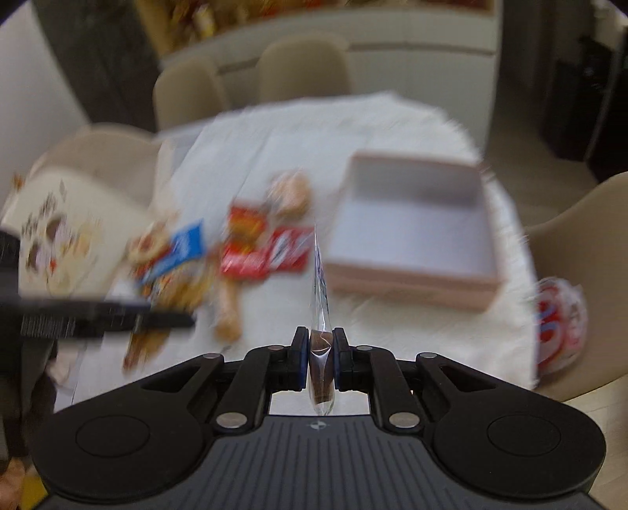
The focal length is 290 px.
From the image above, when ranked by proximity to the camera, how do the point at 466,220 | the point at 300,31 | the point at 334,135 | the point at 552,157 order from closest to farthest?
1. the point at 466,220
2. the point at 334,135
3. the point at 300,31
4. the point at 552,157

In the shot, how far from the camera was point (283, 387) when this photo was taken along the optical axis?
88mm

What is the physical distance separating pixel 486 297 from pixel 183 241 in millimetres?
436

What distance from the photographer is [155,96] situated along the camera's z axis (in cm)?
112.7

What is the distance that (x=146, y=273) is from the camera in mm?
407

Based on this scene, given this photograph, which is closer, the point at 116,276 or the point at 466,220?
the point at 466,220

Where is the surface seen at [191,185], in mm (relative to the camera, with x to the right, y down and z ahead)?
(-267, -169, 550)

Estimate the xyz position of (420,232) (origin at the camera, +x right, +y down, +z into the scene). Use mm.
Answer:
(139, -47, 381)

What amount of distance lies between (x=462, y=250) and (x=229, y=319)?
0.312 m

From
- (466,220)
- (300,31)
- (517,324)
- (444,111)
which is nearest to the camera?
(517,324)

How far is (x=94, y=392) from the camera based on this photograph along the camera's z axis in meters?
0.331

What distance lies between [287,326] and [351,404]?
4.76 inches

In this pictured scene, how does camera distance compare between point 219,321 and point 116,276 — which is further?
point 116,276

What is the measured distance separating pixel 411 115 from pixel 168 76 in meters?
1.249

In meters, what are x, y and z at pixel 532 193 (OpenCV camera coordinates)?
(1.271, -0.440, 1.356)

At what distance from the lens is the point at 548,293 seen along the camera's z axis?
1.516 feet

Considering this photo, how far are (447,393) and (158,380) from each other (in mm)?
79

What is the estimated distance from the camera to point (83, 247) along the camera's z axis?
0.395m

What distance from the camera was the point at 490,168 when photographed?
1.501 m

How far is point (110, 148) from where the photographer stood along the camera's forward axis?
594mm

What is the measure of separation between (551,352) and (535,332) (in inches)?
10.89

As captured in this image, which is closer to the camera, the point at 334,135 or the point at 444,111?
the point at 334,135

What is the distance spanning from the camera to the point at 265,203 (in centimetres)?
46.4
